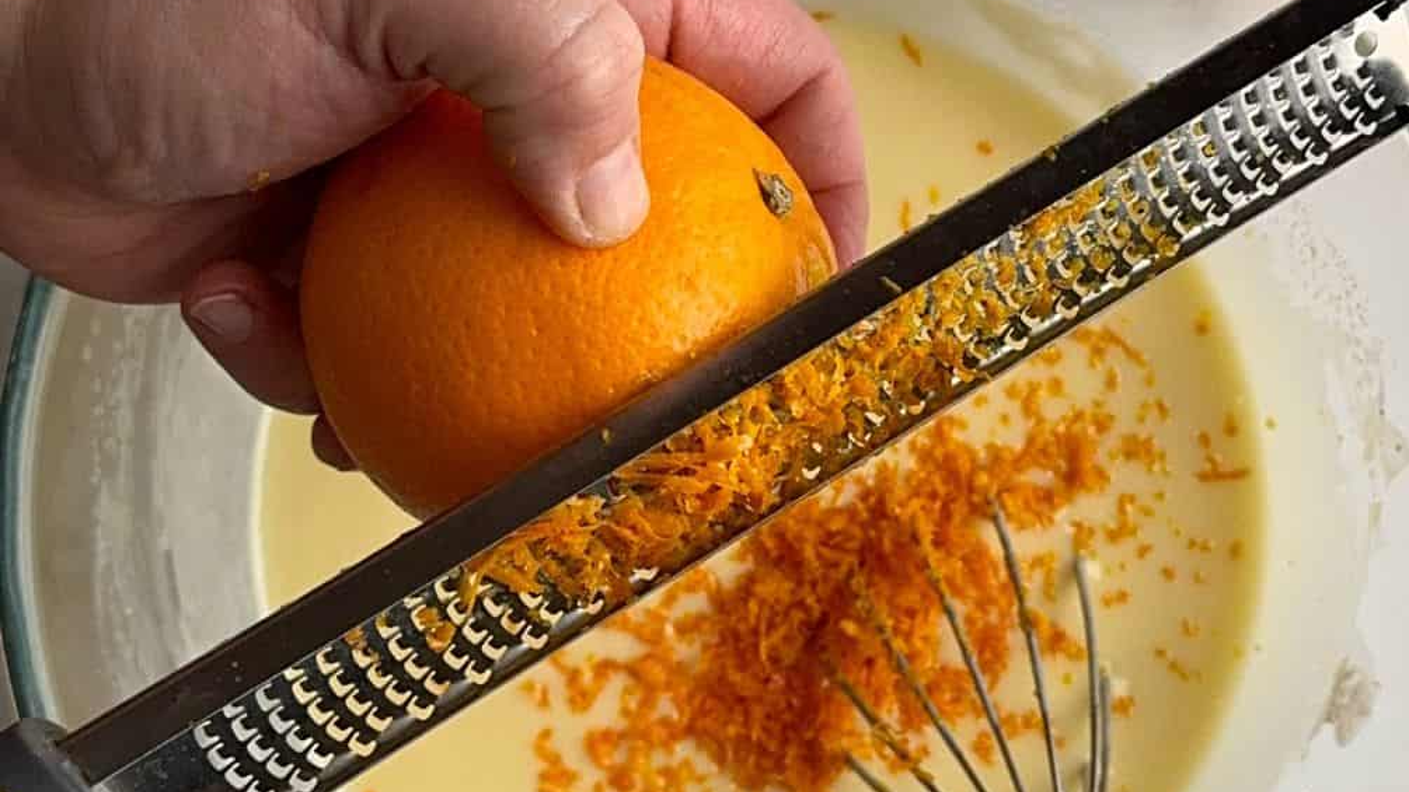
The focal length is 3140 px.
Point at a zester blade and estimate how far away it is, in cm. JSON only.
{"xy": [759, 396], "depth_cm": 44.9}
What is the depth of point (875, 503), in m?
0.57
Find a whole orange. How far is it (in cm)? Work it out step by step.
Location: (527, 302)
Edges: (313, 369), (806, 194)
Size in the image = √((806 − 313)² + (369 − 194)²) = 523 px
Physical size ≈ 7.6 cm
Depth = focal length × physical size / size in the image = 3140 × 7.6 / 523 = 45.6 cm
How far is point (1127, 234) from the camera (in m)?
0.47
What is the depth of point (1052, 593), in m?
0.58
